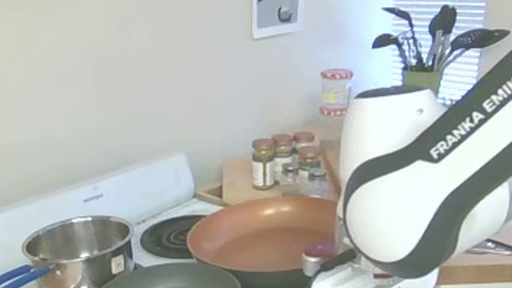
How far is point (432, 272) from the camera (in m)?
0.660
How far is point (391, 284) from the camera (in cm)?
62.0
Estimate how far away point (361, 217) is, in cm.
45.0
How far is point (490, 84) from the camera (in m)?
0.372
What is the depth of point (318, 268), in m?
0.560
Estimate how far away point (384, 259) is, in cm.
44.7
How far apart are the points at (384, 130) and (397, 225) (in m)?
0.132
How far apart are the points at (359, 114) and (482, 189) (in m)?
0.175
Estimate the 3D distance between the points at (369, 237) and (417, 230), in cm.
3.9
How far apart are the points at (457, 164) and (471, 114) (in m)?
0.035
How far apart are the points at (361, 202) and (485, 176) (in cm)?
9.4
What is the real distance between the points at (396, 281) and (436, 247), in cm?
21.3
